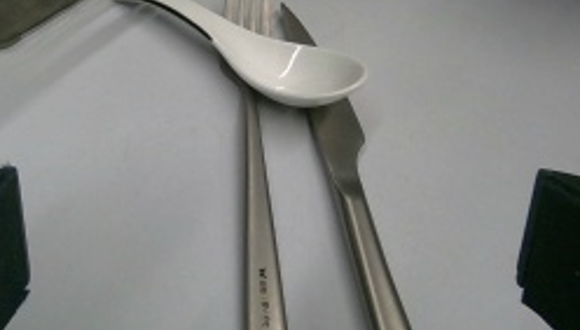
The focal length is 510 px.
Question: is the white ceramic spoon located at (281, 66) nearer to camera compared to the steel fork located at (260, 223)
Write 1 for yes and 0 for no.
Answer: 0

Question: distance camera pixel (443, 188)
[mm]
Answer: 210 millimeters.

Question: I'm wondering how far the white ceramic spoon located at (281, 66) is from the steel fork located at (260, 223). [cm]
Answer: 7.9 centimeters.

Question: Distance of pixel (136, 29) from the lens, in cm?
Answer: 23.5 centimeters.

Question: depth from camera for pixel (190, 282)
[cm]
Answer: 15.8 centimeters.

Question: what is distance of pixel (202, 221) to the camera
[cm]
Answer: 17.4 centimeters.

